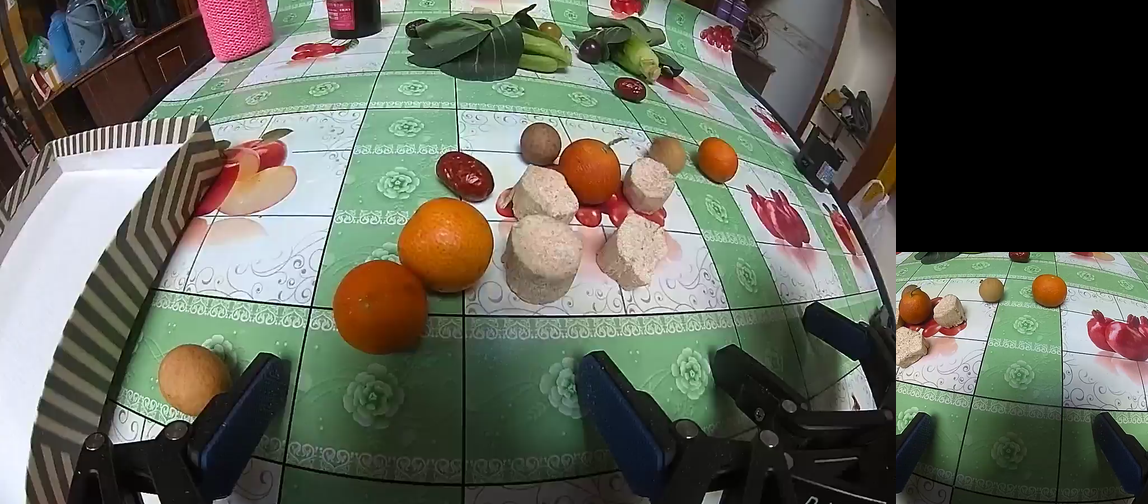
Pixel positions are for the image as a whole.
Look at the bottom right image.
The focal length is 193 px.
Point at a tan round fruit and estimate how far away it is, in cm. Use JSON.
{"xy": [991, 289], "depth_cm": 16.4}
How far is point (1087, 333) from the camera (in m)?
0.157
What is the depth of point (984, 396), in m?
0.124
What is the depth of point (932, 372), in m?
0.134
